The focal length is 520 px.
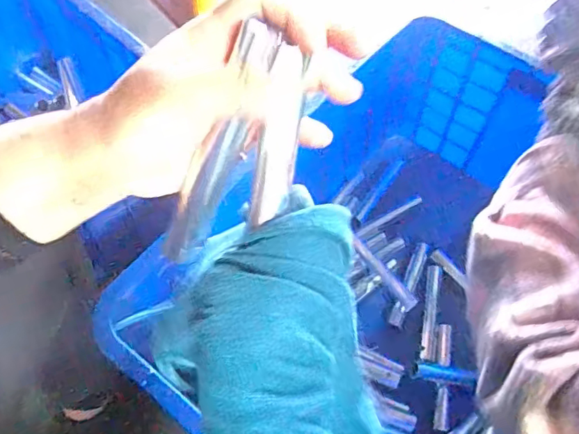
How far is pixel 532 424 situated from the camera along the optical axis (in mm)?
328

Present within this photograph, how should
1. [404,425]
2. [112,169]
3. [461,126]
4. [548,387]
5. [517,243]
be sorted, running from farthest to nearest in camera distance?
[461,126] > [404,425] > [517,243] > [548,387] > [112,169]

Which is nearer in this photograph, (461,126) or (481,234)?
(481,234)

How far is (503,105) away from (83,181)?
66.3 cm

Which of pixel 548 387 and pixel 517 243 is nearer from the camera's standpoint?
pixel 548 387

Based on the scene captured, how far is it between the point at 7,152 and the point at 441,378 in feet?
1.903

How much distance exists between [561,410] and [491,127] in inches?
22.06

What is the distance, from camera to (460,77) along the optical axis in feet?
2.495

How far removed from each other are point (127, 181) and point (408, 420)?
1.697 feet

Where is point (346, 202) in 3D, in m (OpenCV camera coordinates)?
(0.092, -0.023, 0.844)

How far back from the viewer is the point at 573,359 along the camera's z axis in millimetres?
326

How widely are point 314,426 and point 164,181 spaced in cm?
14.4

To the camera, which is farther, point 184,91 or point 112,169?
point 112,169

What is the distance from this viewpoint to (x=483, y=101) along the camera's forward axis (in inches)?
30.39

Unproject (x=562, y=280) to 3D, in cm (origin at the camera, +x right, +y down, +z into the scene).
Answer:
(18.9, 4.4, 36.3)

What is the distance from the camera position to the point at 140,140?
246mm

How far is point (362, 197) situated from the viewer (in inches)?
33.28

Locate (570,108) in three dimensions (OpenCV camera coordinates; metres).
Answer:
(0.233, -0.090, 0.433)

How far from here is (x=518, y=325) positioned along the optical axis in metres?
0.356

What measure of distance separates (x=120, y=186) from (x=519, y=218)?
1.022 feet

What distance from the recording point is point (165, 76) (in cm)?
23.3

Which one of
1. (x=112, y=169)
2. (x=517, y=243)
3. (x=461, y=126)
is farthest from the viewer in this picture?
(x=461, y=126)

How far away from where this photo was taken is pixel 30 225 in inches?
10.50
